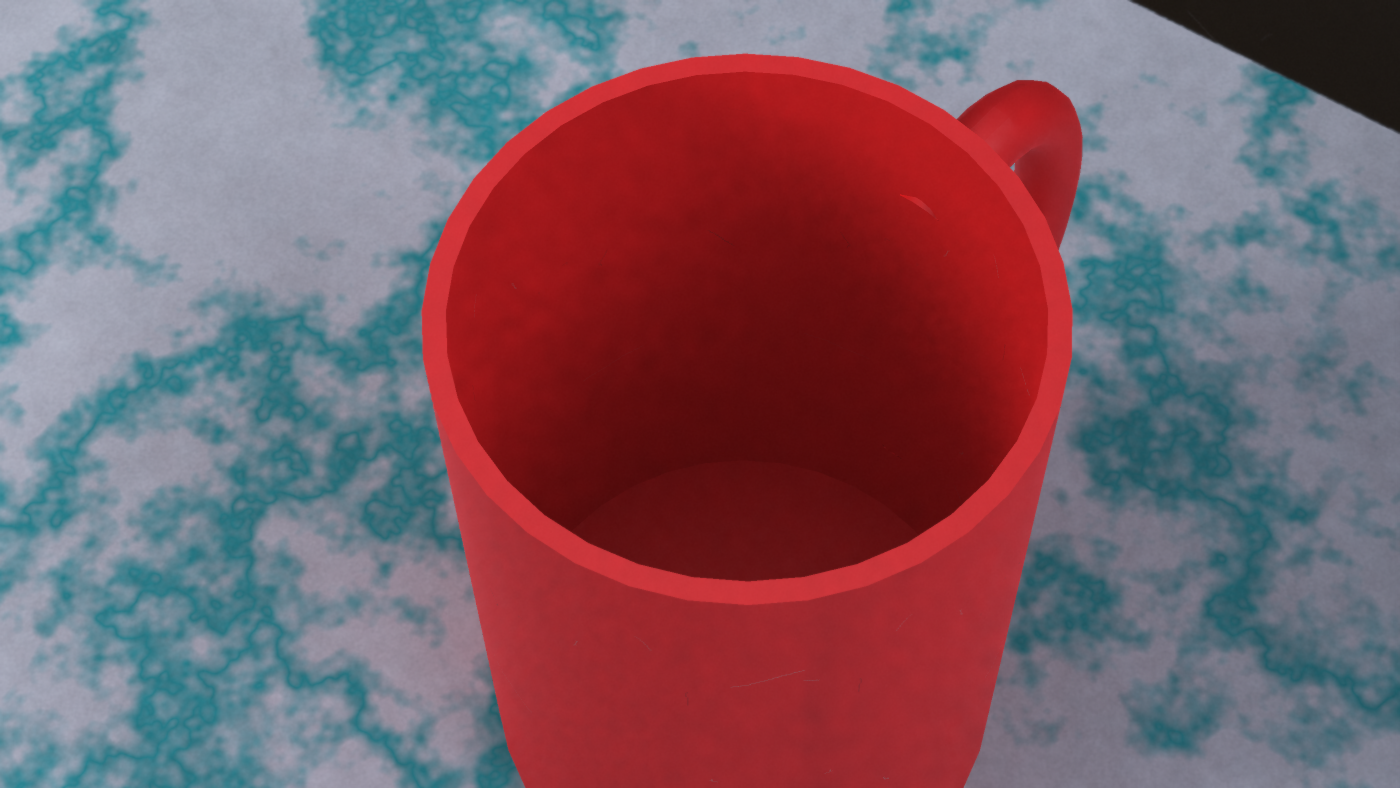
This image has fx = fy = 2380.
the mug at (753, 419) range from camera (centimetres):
39.0
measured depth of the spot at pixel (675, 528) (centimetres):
39.6
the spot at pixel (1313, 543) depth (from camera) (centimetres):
39.8
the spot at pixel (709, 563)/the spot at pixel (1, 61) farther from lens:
spot at pixel (1, 61)
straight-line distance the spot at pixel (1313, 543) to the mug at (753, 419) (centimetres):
9.6
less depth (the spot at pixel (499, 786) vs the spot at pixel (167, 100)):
spot at pixel (499, 786)
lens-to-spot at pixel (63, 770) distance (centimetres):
38.0
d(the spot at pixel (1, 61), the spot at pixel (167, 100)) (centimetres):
3.4
